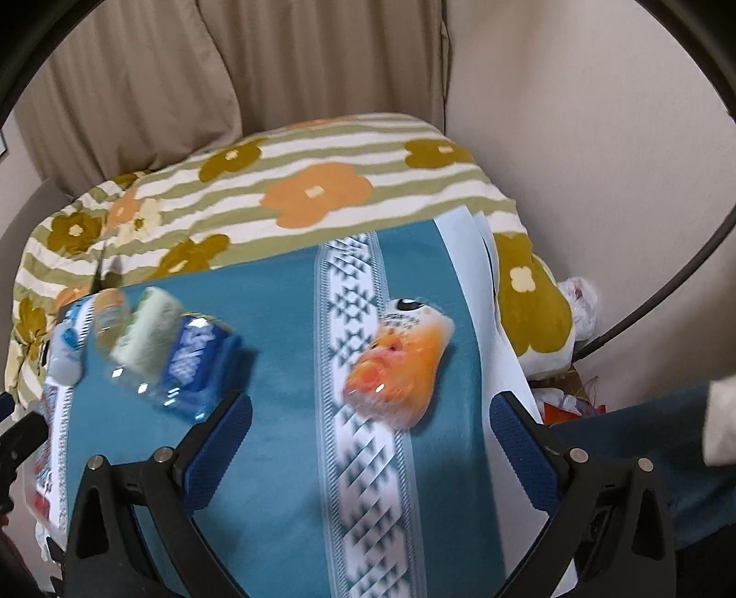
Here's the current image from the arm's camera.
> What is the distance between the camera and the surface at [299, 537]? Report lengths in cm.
Approximately 16.1 cm
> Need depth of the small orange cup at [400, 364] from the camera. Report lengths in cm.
Approximately 17.8 cm
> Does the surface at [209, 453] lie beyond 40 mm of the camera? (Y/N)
Y
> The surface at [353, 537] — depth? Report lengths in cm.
Approximately 16.2 cm
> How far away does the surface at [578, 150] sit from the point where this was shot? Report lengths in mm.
Approximately 443 mm
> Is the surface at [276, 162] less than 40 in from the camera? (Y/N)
Y
